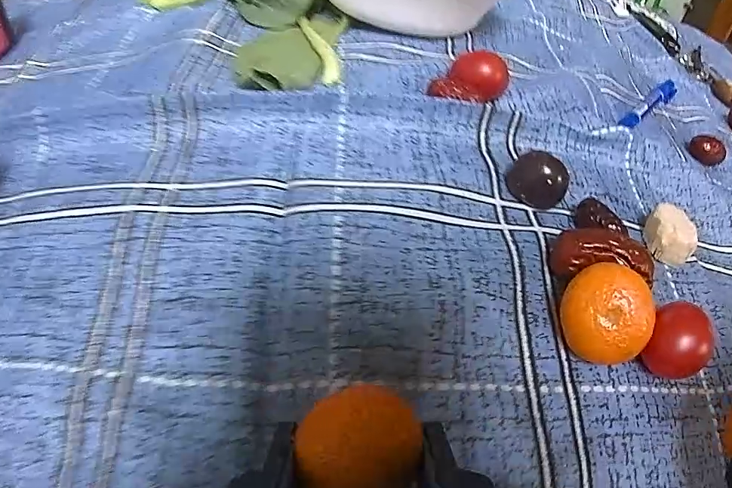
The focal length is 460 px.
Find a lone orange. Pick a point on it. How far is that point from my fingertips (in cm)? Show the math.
Where the fingertips would meet: at (359, 433), depth ≈ 13.1 cm
Lone orange: at (358, 448), depth ≈ 9.6 cm
Ahead = object depth − fingertip depth = 9.6 − 13.1 = -3.5 cm
Right of the fingertips ≈ 0.0 cm
Down from the fingertips ≈ -0.6 cm
Straight-line distance = √(ahead² + right² + down²) = √((-3.5)² + 0.0² + (-0.6)²) = 3.6 cm
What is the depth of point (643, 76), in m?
0.284
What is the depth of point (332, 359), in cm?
14.8
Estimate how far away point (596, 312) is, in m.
0.141
